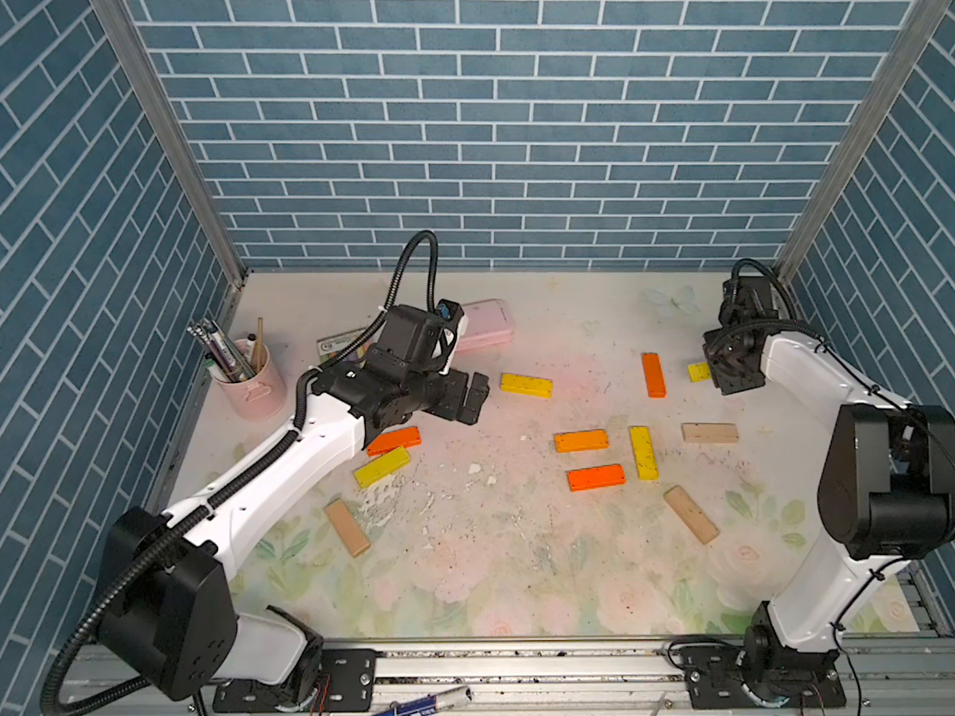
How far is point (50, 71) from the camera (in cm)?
74.1
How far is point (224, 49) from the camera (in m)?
0.91
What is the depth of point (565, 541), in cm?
87.6
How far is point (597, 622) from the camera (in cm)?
80.3
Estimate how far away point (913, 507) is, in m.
0.50
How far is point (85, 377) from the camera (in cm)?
80.5
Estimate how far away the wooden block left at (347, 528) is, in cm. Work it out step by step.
Opposite edges: (331, 503), (363, 552)
Real span ≈ 9.4 cm
Apparent span = √((363 − 331)² + (552 − 503)²) = 59 px
Focal length ≈ 580 px
Distance from the camera = focal length × real span / apparent span = 580 × 9.4 / 59 = 92.4 cm
